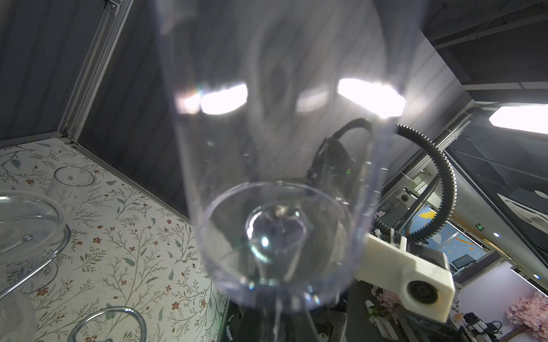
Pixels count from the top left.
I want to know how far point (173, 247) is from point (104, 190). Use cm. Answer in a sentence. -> The distance from point (173, 247) to point (104, 190) is 26.4 cm.
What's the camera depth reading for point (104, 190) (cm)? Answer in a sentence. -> The range from the camera to point (104, 190) is 58.8 cm.
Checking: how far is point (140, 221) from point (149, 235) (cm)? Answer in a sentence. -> Point (140, 221) and point (149, 235) are 5.3 cm apart.
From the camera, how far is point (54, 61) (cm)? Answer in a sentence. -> Point (54, 61) is at a depth of 51.1 cm.
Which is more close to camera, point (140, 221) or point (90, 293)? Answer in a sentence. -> Of point (140, 221) and point (90, 293), nearest the camera position is point (90, 293).
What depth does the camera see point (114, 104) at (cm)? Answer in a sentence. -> The camera sees point (114, 104) at a depth of 64.8 cm.
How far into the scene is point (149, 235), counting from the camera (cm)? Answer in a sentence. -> In this image, the depth of point (149, 235) is roughly 58.1 cm.
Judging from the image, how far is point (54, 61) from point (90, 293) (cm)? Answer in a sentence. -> The 3D distance between point (54, 61) and point (90, 293) comes to 56.3 cm.
